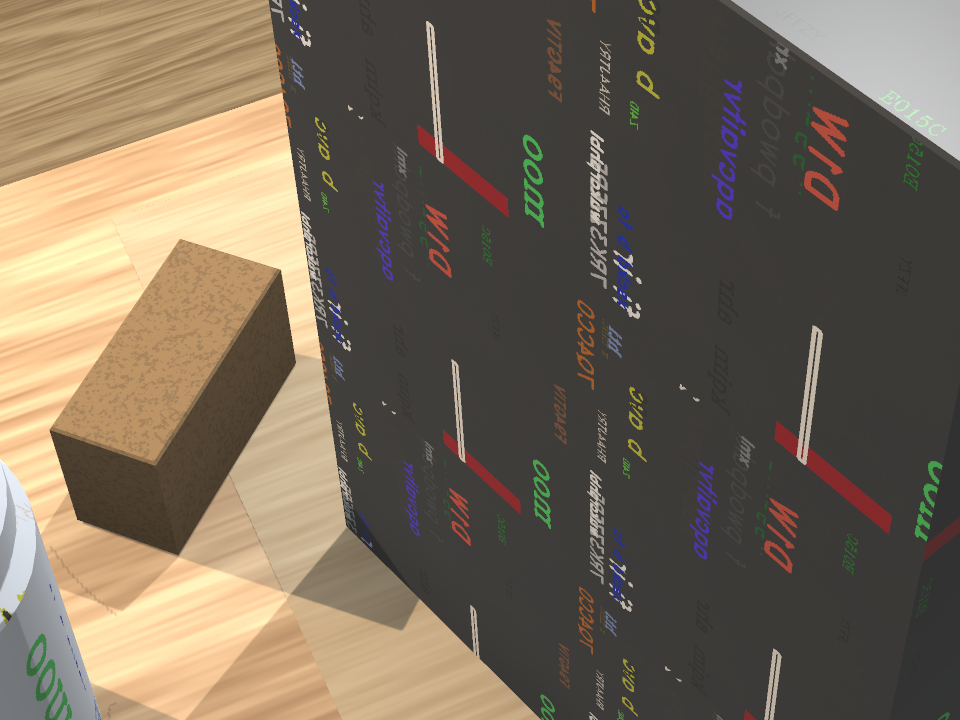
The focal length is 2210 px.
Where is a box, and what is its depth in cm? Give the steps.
Location: (175, 396)
Opposite edges: (93, 525), (255, 262)
Span in the image = sqrt((255 - 93)^2 + (525 - 262)^2) = 309 px
Physical span: about 9.3 cm
Depth = focal length * physical span / span in the image = 2210 * 9.3 / 309 = 66.5 cm
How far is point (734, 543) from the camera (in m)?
0.467
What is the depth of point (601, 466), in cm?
49.9
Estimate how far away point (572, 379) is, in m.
0.486
